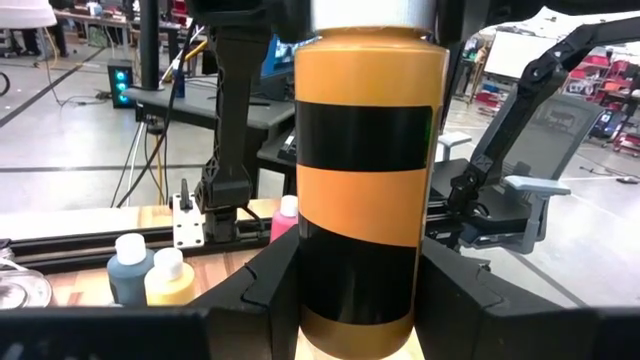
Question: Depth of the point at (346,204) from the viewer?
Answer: 7.3 centimetres

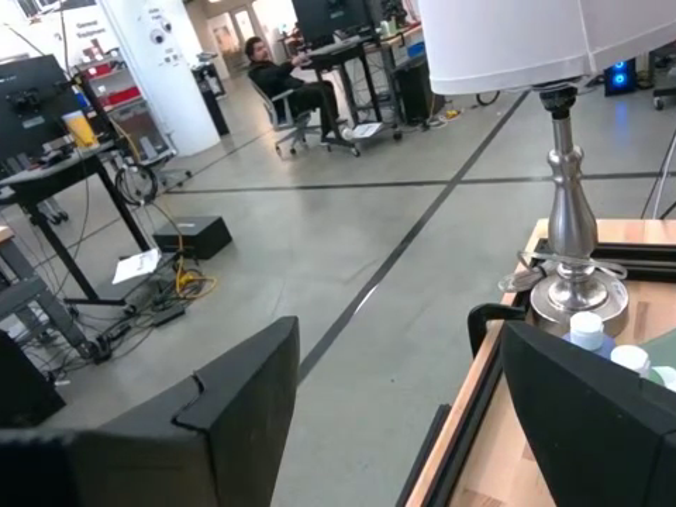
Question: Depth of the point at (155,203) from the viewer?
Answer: 478.0 centimetres

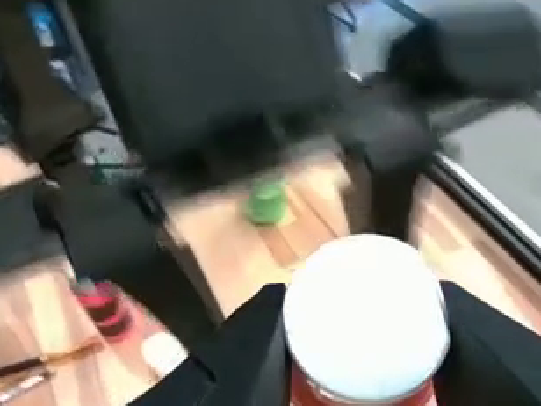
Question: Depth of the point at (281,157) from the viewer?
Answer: 17.9 centimetres

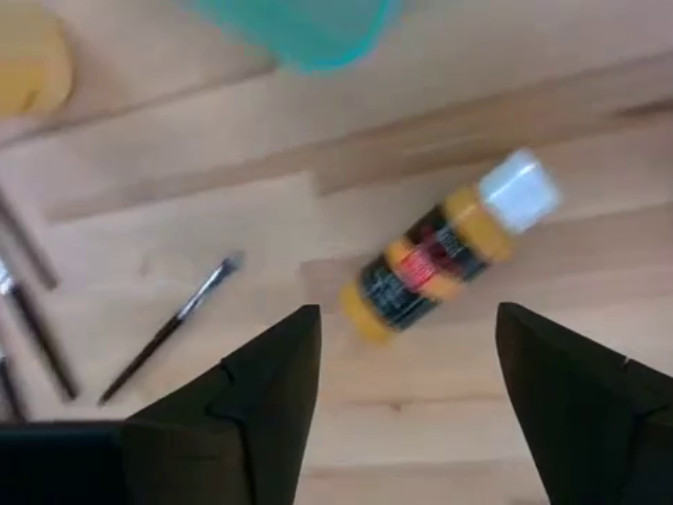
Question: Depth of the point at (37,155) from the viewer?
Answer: 24.5 centimetres

